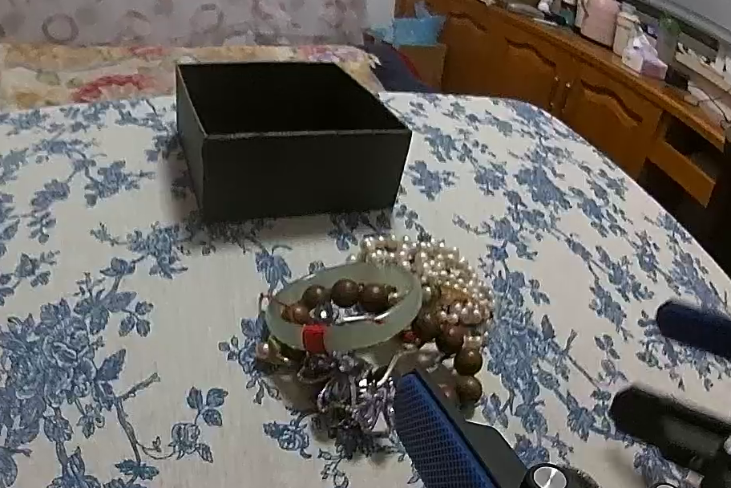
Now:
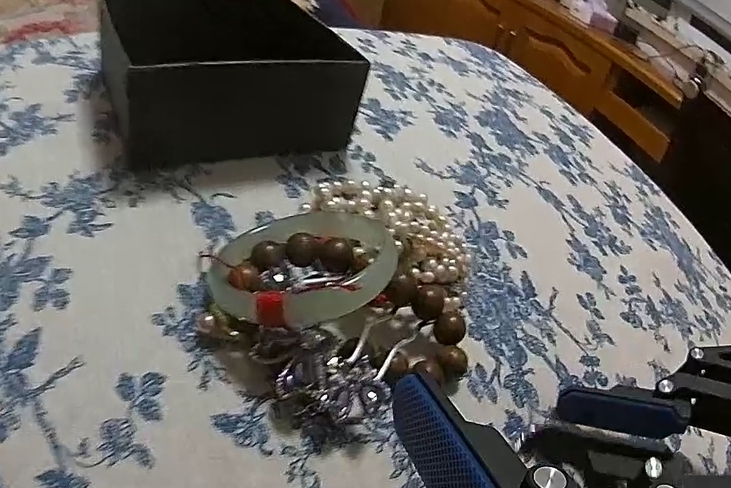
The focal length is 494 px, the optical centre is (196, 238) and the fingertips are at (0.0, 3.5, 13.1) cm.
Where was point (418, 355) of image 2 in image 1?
[438, 383]
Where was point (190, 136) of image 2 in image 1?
[255, 194]
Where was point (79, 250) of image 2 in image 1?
[159, 288]
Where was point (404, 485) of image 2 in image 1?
out of view
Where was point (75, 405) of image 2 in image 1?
[152, 411]
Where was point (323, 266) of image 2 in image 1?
[362, 307]
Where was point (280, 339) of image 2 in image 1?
[322, 363]
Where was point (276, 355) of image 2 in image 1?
[317, 376]
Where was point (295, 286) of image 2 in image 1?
[336, 322]
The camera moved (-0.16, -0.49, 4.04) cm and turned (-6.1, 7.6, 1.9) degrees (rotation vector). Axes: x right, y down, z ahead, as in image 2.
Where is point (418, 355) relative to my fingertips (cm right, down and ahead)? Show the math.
Match in image 1: (438, 383)
Lens distortion: too large to triangulate
Depth ≈ 17.4 cm
Right of the camera ≈ 8.6 cm
Down from the camera ≈ 4.5 cm
Offset = (right, down, depth) - fingertips = (8.6, 4.5, 17.4) - (0.0, 3.5, 13.1) = (8.6, 1.0, 4.3) cm
Is that point where the fingertips would close? no
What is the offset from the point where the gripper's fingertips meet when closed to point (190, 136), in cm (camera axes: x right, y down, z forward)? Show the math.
Match in image 1: (255, 194)
Lens distortion: small
With the camera's turn undone = (255, 194) rotated by (6.1, -7.6, -1.9) degrees = (187, 140)
Parallax in y = 140 - 136 = 4 px, too small to triangulate
Depth ≈ 23.7 cm
Right of the camera = (x - centre x) · depth / focal length = (190 - 196) · 23.7 / 494 = -0.3 cm
Down from the camera = (y - centre y) · depth / focal length = (136 - 238) · 23.7 / 494 = -4.9 cm
Offset = (right, down, depth) - fingertips = (-0.3, -4.9, 23.7) - (0.0, 3.5, 13.1) = (-0.3, -8.4, 10.6) cm
Is that point where the fingertips would close? no
